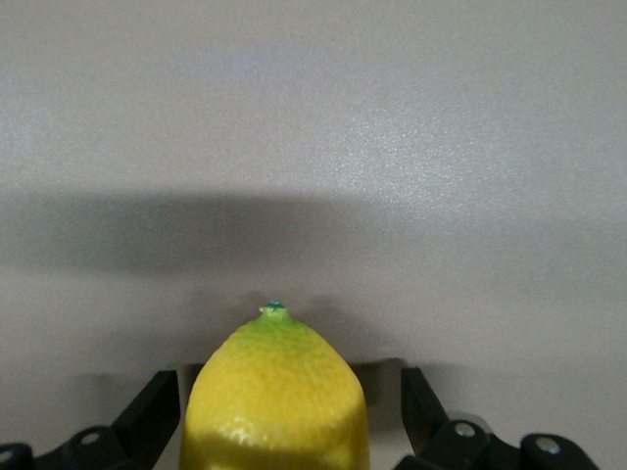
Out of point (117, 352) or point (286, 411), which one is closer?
point (286, 411)

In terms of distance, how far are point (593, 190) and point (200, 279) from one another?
0.510ft

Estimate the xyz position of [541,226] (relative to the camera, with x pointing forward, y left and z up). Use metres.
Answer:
(0.146, -0.087, 0.004)

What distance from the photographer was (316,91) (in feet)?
0.458

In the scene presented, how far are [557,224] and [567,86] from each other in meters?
0.052

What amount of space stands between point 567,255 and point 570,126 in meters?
0.049

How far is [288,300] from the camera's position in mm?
147

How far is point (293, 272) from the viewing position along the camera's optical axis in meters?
0.146

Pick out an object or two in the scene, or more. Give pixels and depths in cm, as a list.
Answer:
- lemon [275,392]: 10.7 cm

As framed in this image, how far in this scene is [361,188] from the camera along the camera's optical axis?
14.3cm

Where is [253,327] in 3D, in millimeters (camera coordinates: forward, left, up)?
(127, 21, -31)

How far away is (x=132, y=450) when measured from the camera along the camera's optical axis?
0.112 m

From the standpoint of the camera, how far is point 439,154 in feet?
0.468

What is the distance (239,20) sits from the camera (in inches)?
5.37

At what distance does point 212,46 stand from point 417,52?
0.075 m

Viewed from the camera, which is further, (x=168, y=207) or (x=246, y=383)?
(x=168, y=207)

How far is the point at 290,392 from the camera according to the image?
10.8 cm
